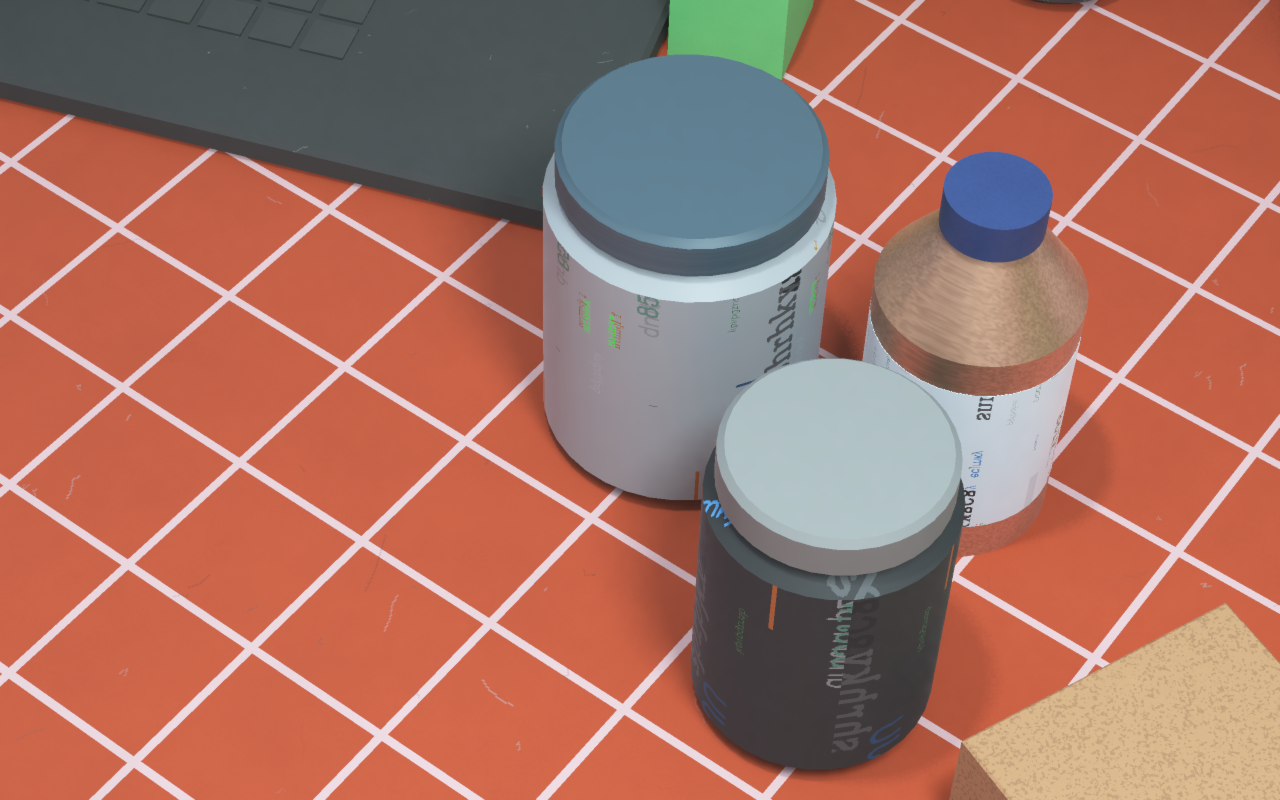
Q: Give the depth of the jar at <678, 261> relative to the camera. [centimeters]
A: 75.1 cm
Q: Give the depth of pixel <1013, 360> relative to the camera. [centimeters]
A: 75.6 cm
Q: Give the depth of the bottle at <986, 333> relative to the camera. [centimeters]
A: 75.3 cm
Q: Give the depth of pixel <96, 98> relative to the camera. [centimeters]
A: 92.5 cm
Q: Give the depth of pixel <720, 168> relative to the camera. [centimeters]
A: 76.4 cm
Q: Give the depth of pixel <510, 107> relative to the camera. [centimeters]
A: 92.7 cm
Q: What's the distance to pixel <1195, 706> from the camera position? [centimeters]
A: 73.8 cm
